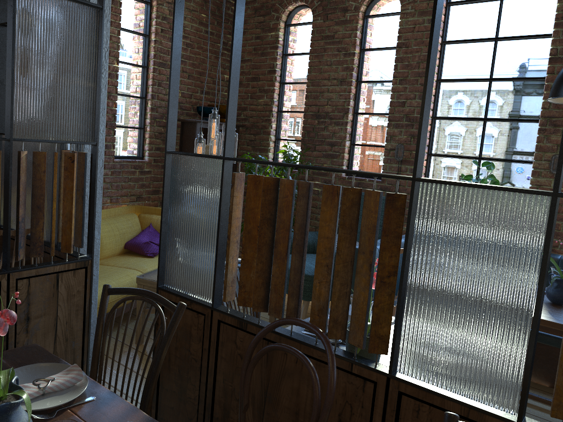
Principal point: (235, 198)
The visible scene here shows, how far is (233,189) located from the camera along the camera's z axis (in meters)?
1.81

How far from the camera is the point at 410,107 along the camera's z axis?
4384mm

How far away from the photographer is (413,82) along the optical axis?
171 inches

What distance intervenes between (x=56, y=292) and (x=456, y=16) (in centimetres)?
407

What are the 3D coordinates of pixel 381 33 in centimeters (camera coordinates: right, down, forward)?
(141, -159, 467)

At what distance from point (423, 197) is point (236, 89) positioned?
808 millimetres

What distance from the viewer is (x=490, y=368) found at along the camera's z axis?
1306 mm

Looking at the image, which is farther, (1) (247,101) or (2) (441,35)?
(1) (247,101)

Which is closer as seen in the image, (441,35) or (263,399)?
(263,399)

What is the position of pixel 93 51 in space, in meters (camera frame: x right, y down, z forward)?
(-0.70, -0.72, 2.38)

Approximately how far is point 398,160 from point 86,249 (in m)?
2.94

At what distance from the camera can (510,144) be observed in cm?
414

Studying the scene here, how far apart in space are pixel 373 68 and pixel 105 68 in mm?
2946

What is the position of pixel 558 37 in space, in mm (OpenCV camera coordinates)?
(2430, -1213, 3652)

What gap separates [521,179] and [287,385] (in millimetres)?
3365

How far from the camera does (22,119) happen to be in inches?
84.7

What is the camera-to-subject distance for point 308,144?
16.7 feet

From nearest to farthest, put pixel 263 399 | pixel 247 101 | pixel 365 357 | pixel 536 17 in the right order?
pixel 365 357
pixel 263 399
pixel 536 17
pixel 247 101

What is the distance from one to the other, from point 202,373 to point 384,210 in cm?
103

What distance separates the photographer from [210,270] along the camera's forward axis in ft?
6.42

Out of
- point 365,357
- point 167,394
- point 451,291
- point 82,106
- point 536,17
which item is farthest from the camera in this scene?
point 536,17

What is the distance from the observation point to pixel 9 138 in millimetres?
2105

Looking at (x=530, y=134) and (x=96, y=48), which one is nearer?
(x=96, y=48)
